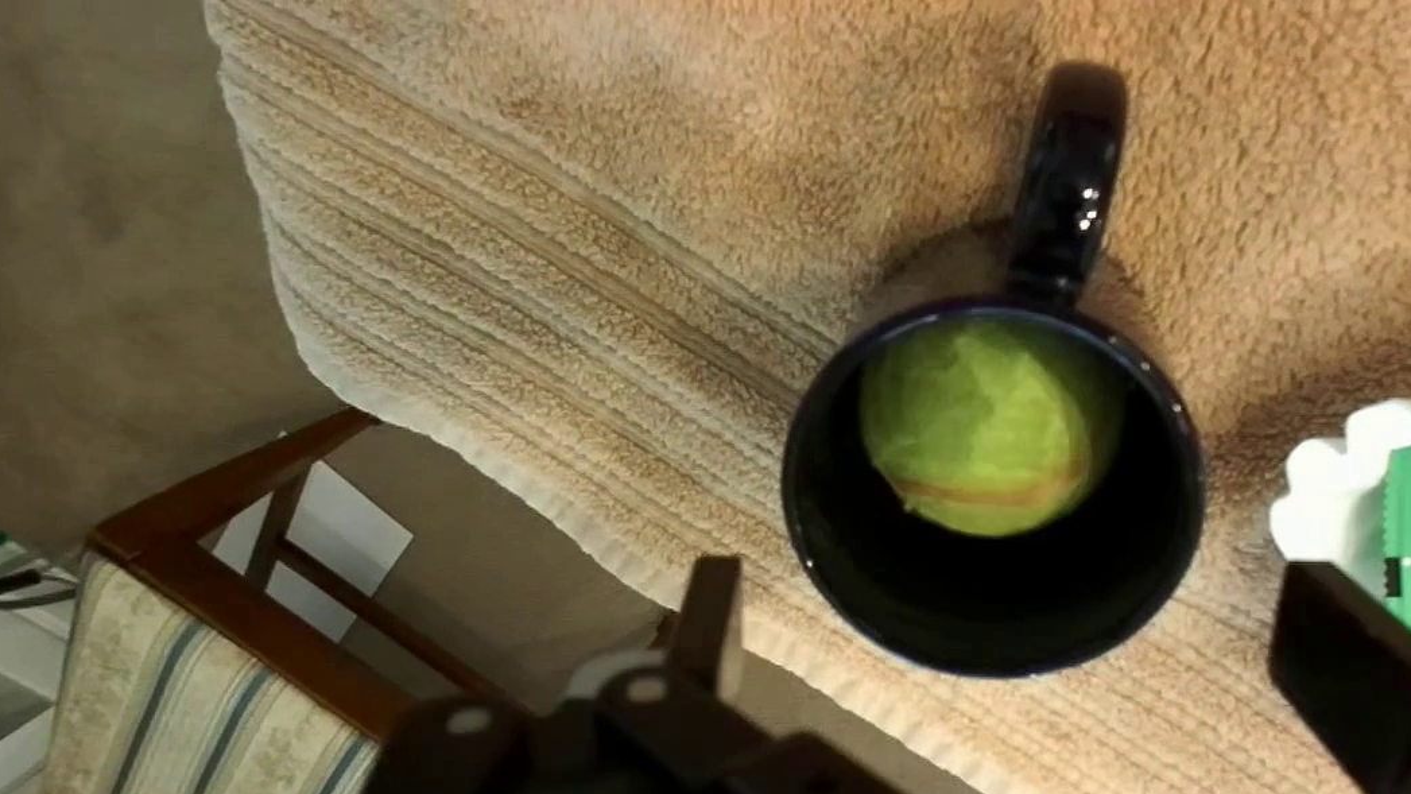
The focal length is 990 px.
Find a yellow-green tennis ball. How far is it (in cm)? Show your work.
Position in the image: (979, 432)
Edge pixels: (859, 428), (1120, 428)
Size in the image = 1120 − 859 = 261 px
Real size ≈ 5.5 cm
Depth = focal length × real size / size in the image = 990 × 5.5 / 261 = 20.9 cm
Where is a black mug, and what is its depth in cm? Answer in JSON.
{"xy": [1011, 615], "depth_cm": 21.6}
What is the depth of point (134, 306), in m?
1.300
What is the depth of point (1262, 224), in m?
0.247
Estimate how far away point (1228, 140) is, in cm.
24.2
